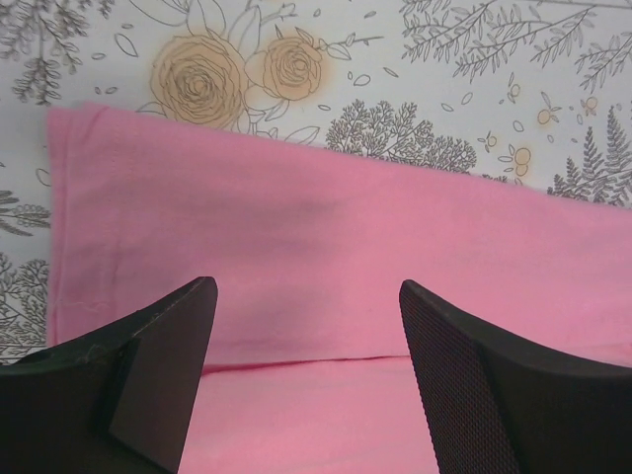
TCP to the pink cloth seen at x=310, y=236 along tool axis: 0.045 meters.
